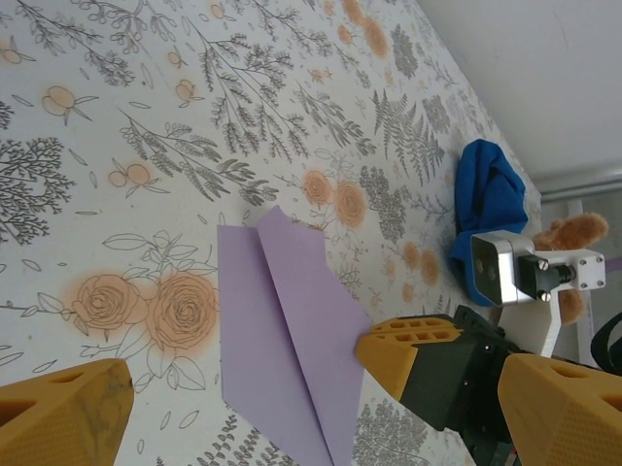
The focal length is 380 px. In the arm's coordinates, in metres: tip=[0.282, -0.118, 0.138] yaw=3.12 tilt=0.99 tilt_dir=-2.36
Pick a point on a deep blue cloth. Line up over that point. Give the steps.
Deep blue cloth: at (489, 188)
Where the gripper would land: (117, 346)
Error right in the picture ≈ 0.404 m
Error up in the picture ≈ 0.160 m
Picture right, in the arm's axes = (cos(yaw), sin(yaw)) = (cos(3.12), sin(3.12)) = (-1.000, 0.022)
Picture up, in the arm's axes = (-sin(yaw), cos(yaw)) = (-0.022, -1.000)
Move = error right × picture right + error up × picture up = 0.404 × (-1.000, 0.022) + 0.160 × (-0.022, -1.000) = (-0.408, -0.151) m
Goal = tip + move = (0.282, -0.118) + (-0.408, -0.151) = (-0.126, -0.269) m
Length of the move = √((-0.408)² + (-0.151)²) = 0.435 m
Lined up before moving (within 0.02 m)? 0.435 ≥ 0.02, so no
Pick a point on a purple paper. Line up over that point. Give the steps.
Purple paper: at (327, 322)
Where the gripper would land: (117, 346)
Error right in the picture ≈ 0.131 m
Error up in the picture ≈ 0.009 m
Picture right, in the arm's axes = (cos(yaw), sin(yaw)) = (cos(3.12), sin(3.12)) = (-1.000, 0.022)
Picture up, in the arm's axes = (-sin(yaw), cos(yaw)) = (-0.022, -1.000)
Move = error right × picture right + error up × picture up = 0.131 × (-1.000, 0.022) + 0.009 × (-0.022, -1.000) = (-0.131, -0.006) m
Goal = tip + move = (0.282, -0.118) + (-0.131, -0.006) = (0.151, -0.124) m
Length of the move = √((-0.131)² + (-0.006)²) = 0.131 m
Lined up before moving (within 0.02 m)? 0.131 ≥ 0.02, so no
